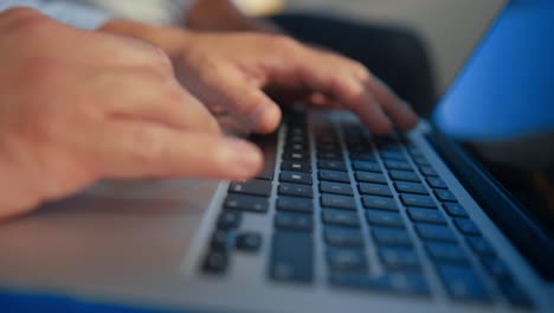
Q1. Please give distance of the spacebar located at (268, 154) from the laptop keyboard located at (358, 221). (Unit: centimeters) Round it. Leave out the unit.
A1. 7

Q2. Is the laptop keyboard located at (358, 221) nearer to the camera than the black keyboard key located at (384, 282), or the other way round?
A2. black keyboard key

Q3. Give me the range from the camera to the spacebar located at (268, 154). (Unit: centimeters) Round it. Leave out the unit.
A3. 29

